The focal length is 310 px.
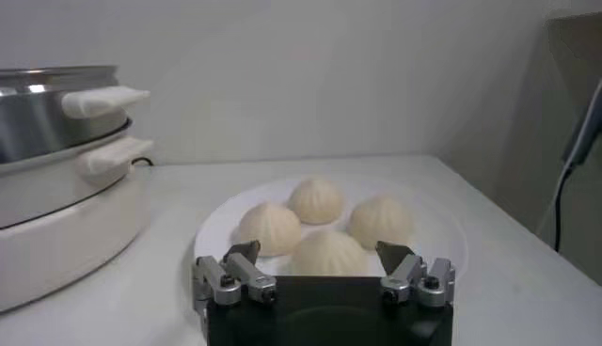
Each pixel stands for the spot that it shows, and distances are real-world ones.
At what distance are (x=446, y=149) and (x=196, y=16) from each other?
23.19 inches

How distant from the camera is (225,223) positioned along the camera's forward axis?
0.417 m

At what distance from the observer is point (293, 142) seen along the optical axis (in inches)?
26.58

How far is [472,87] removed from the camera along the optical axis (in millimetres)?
642

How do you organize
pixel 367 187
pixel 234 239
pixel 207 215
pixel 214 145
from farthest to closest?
pixel 214 145 > pixel 367 187 > pixel 207 215 > pixel 234 239

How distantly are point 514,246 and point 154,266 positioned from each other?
1.553ft

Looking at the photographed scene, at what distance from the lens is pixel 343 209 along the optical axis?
18.84 inches

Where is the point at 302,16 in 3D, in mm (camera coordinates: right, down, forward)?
(-4, -299, 581)

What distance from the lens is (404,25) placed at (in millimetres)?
592

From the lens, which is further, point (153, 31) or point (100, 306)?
point (153, 31)

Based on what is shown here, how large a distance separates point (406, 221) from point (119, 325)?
0.334 meters

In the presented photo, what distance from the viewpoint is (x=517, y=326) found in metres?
0.294

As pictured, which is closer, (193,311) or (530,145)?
(193,311)

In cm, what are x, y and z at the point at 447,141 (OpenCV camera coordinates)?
(31.9, -7.3, 68.5)

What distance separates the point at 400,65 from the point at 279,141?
0.962 feet

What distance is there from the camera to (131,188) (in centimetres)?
42.9

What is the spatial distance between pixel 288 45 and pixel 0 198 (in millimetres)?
487

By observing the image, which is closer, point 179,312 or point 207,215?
point 179,312

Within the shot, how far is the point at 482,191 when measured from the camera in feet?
2.425

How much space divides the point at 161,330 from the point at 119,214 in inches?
6.95

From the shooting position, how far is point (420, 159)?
2.322 feet

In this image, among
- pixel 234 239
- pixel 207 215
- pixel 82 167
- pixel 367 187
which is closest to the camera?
pixel 82 167

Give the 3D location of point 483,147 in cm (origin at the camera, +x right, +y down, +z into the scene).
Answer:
(40.4, -6.2, 69.3)
